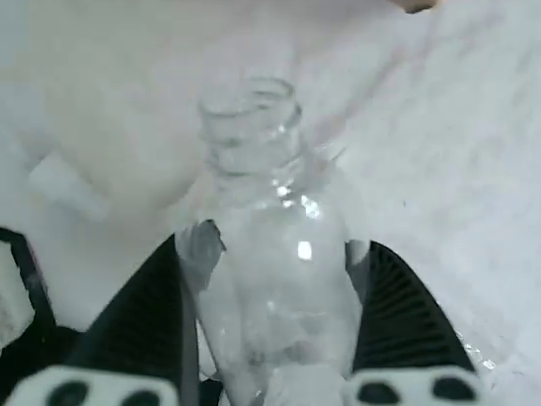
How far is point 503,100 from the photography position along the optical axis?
7.92 inches

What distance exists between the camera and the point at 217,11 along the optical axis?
0.198 meters

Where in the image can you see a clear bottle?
[263, 184]

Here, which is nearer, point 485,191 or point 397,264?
point 397,264

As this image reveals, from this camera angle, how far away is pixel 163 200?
0.234 metres

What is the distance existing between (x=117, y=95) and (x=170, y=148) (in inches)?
1.36

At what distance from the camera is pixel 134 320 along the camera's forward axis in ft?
0.319

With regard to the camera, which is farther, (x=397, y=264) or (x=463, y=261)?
(x=463, y=261)

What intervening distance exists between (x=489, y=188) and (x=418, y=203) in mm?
35

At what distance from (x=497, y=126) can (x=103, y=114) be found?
0.189 m

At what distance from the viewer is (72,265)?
25.2cm

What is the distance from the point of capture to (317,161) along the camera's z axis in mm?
218

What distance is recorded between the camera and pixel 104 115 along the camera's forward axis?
22.1 centimetres

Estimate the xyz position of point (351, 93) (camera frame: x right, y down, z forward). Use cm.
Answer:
(3.8, -5.1, 20.6)

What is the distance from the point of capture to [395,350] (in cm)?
8.8

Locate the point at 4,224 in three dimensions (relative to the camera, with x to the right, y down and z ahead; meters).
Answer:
(-0.143, 0.012, 0.248)

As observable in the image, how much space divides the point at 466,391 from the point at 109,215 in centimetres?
20.4
